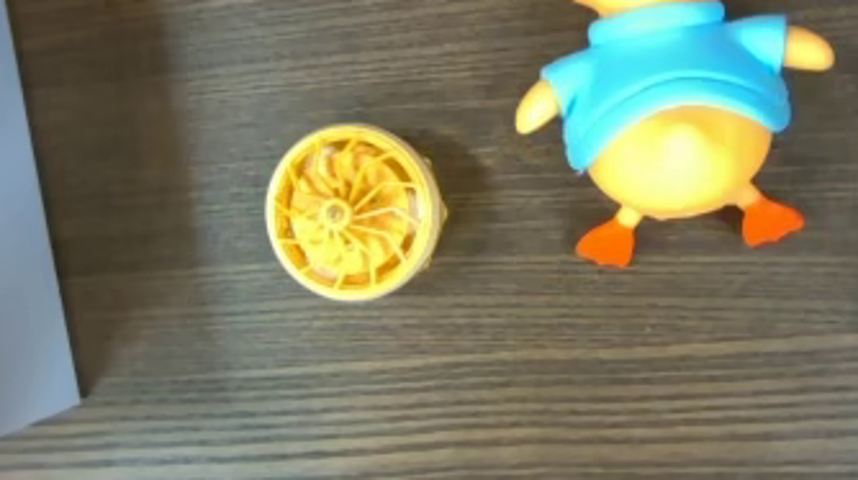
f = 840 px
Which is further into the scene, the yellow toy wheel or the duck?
the yellow toy wheel

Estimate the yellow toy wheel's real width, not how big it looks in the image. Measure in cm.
5.1 cm

